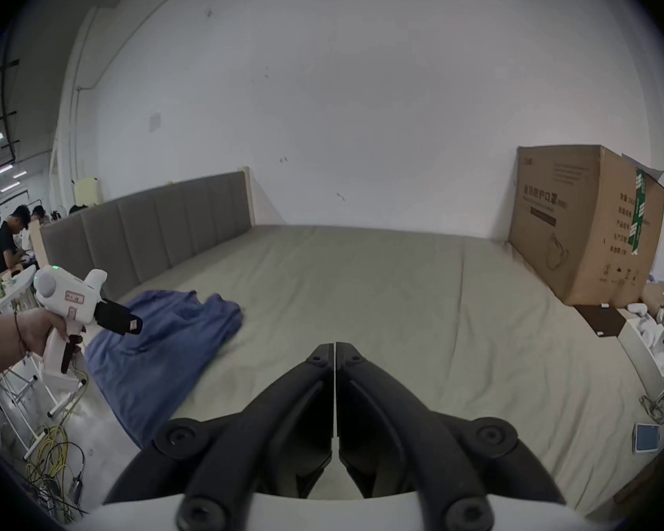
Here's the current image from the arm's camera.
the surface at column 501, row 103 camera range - 66.3 cm
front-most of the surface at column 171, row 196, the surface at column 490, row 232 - the surface at column 171, row 196
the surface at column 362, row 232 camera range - 108.4 cm
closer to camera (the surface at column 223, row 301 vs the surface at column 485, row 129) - the surface at column 223, row 301
